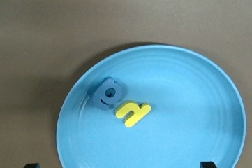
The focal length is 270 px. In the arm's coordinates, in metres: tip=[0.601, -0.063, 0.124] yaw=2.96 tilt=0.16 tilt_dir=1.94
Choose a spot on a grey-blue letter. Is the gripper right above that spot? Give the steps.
Grey-blue letter: pixel (108, 92)
Spot straight below the gripper: (117, 97)
Gap right in the image ≈ -0.009 m
Gap up in the image ≈ 0.005 m
Image right, in the arm's axes = (cos(yaw), sin(yaw)) = (cos(2.96), sin(2.96)) = (-0.984, 0.181)
Image up, in the arm's axes = (-sin(yaw), cos(yaw)) = (-0.181, -0.984)
Move = gap right * image right + gap up * image up = -0.009 * (-0.984, 0.181) + 0.005 * (-0.181, -0.984) = (0.008, -0.007) m
Goal = tip + move = (0.601, -0.063) + (0.008, -0.007) = (0.609, -0.070) m
Distance to move = sqrt(0.008^2 + (-0.007)^2) = 0.011 m
Lined up (within 0.02 m)? 0.011 < 0.02, so yes
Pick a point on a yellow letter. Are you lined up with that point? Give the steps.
Yellow letter: pixel (132, 113)
Spot straight below the gripper: (117, 97)
Gap right in the image ≈ 0.016 m
Gap up in the image ≈ -0.018 m
Image right, in the arm's axes = (cos(yaw), sin(yaw)) = (cos(2.96), sin(2.96)) = (-0.984, 0.181)
Image up, in the arm's axes = (-sin(yaw), cos(yaw)) = (-0.181, -0.984)
Move = gap right * image right + gap up * image up = 0.016 * (-0.984, 0.181) + (-0.018) * (-0.181, -0.984) = (-0.012, 0.021) m
Goal = tip + move = (0.601, -0.063) + (-0.012, 0.021) = (0.589, -0.042) m
Distance to move = sqrt((-0.012)^2 + 0.021^2) = 0.024 m
Lined up (within 0.02 m)? 0.024 >= 0.02, so no
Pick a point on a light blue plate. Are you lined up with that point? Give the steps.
Light blue plate: pixel (193, 122)
Spot straight below the gripper: (117, 97)
Gap right in the image ≈ 0.083 m
Gap up in the image ≈ -0.035 m
Image right, in the arm's axes = (cos(yaw), sin(yaw)) = (cos(2.96), sin(2.96)) = (-0.984, 0.181)
Image up, in the arm's axes = (-sin(yaw), cos(yaw)) = (-0.181, -0.984)
Move = gap right * image right + gap up * image up = 0.083 * (-0.984, 0.181) + (-0.035) * (-0.181, -0.984) = (-0.075, 0.049) m
Goal = tip + move = (0.601, -0.063) + (-0.075, 0.049) = (0.526, -0.014) m
Distance to move = sqrt((-0.075)^2 + 0.049^2) = 0.090 m
Lined up (within 0.02 m)? 0.090 >= 0.02, so no
